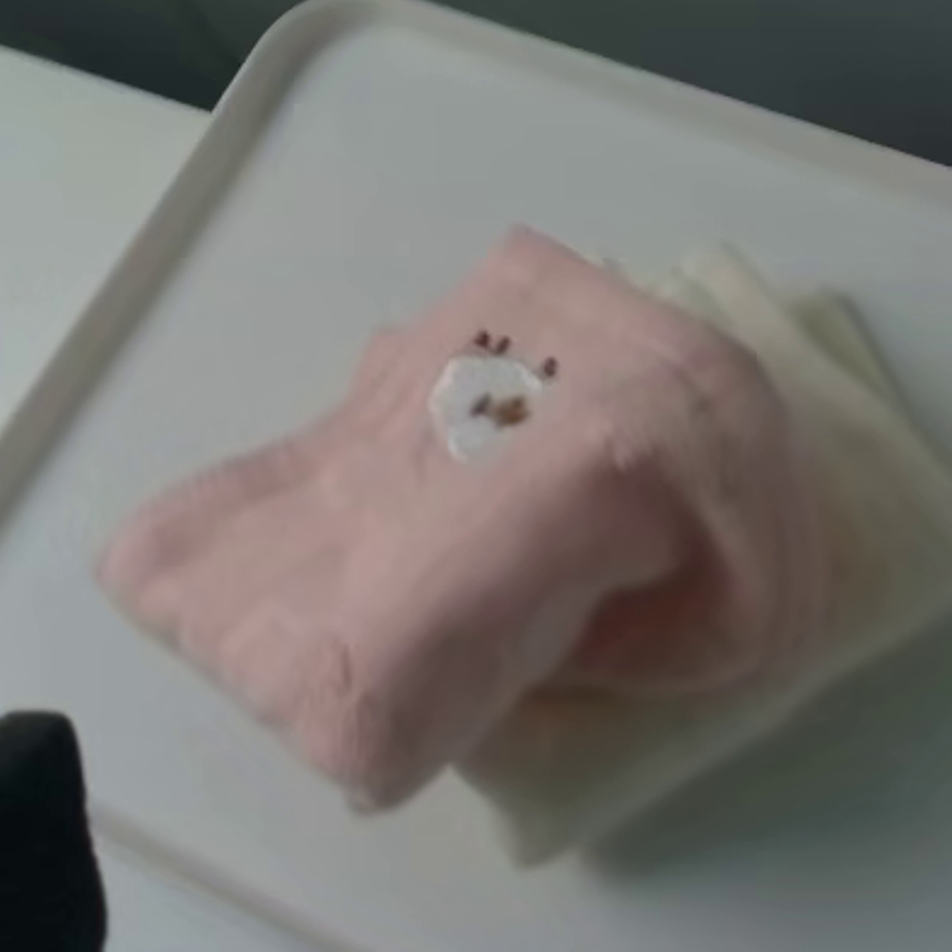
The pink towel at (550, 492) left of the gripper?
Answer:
yes
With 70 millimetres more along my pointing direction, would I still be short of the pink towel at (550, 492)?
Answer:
yes
